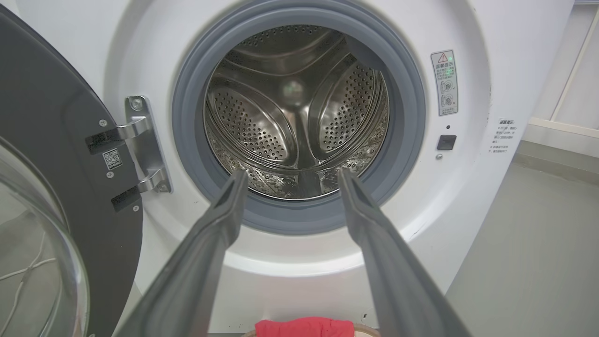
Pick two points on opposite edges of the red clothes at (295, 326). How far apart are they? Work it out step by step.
Physical size ≈ 17.9 cm
Endpoints: (254, 326), (353, 326)
Size in the image = 353 − 254 = 99 px
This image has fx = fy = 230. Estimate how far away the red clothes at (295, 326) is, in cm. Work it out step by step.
Distance = focal length × physical size ÷ size in the image = 230 × 17.9 ÷ 99 = 41.6 cm
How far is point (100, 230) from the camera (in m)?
0.25
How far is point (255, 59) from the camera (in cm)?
61.1
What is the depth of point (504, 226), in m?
0.83
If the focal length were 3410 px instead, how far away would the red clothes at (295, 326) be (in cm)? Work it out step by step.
Distance = focal length × physical size ÷ size in the image = 3410 × 17.9 ÷ 99 = 616.6 cm
